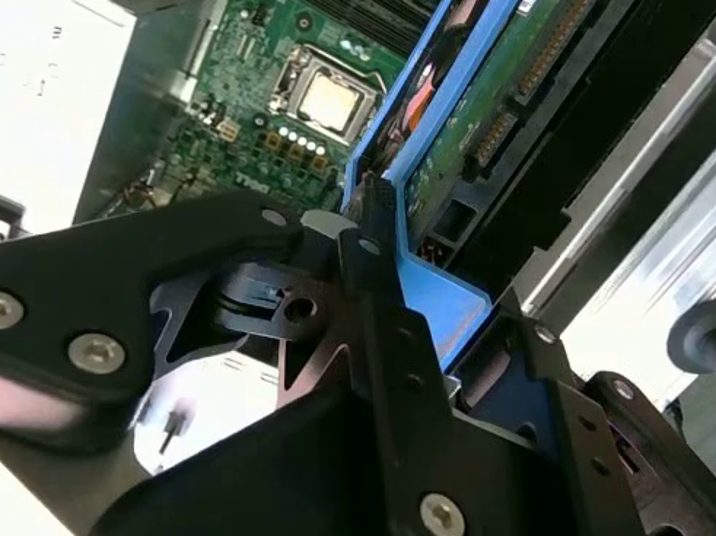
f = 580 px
Between point (674, 462) and point (368, 527), the nearer to the camera turns out to be point (368, 527).
Between point (508, 337) and point (527, 484), the nearer to the camera turns out to be point (527, 484).
Between point (649, 88) and point (559, 431), the nearer to the camera turns out to be point (559, 431).
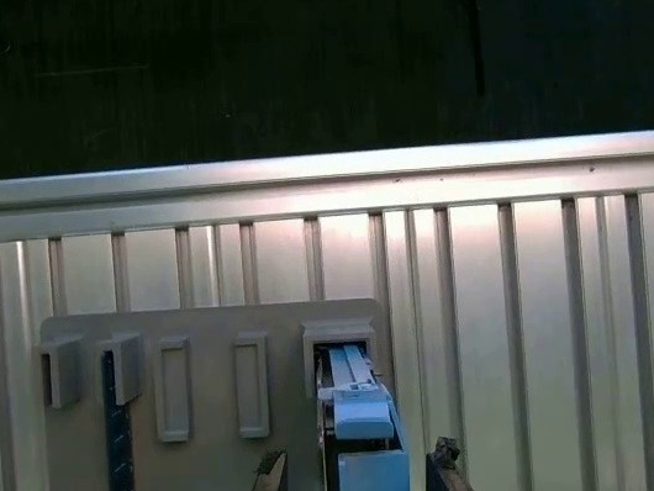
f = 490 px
Between point (627, 323) and point (347, 100), the nearer to the camera turns out to be point (627, 323).
Between point (28, 395) and point (264, 45), the nearer to the camera turns out to be point (28, 395).
Between point (432, 359) and point (42, 84), the nearer to the camera turns out to be point (432, 359).
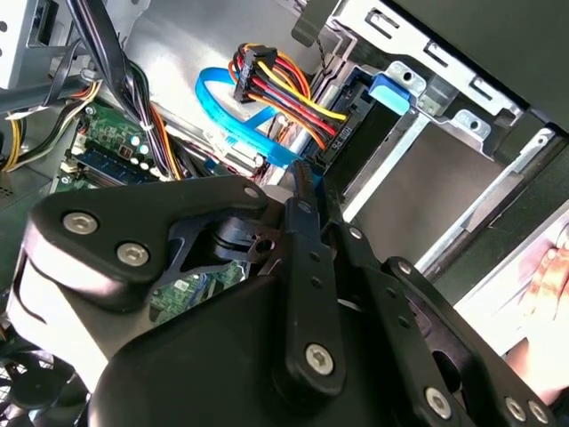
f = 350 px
Between point (553, 275) and point (139, 71), the nearer to the camera turns out to be point (139, 71).
Between point (144, 242) and point (180, 287), the nearer to the camera turns out to be point (144, 242).
Between point (423, 266) and point (46, 161), the nearer to the camera turns out to be point (423, 266).
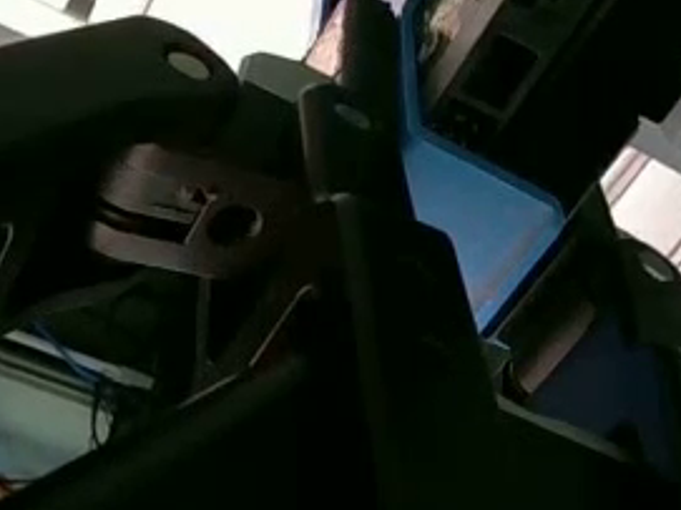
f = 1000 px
Between point (654, 207) and point (420, 448), the nearer to the camera turns out to be point (420, 448).
Between point (453, 305) and point (260, 28), the nearer to the camera turns out to be point (453, 305).
Between point (388, 76) and point (76, 498), the nearer to the camera turns out to be point (76, 498).
